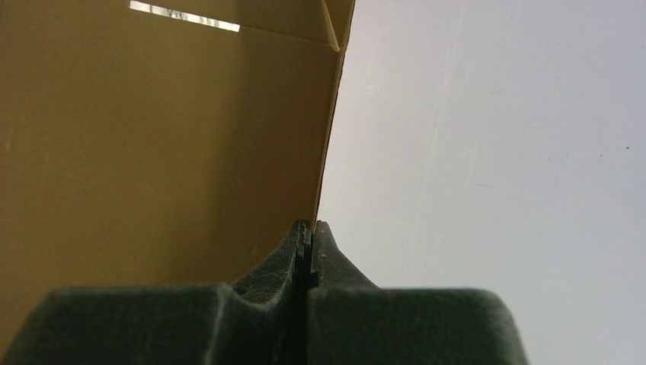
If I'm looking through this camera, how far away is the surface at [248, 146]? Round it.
0.20 metres
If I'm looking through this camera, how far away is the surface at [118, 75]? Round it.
0.21 metres
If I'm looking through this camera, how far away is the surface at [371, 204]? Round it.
0.61 metres
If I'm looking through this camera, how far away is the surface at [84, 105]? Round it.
0.21 metres
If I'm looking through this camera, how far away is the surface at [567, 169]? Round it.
0.50 metres
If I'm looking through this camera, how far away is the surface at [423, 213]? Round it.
0.58 metres
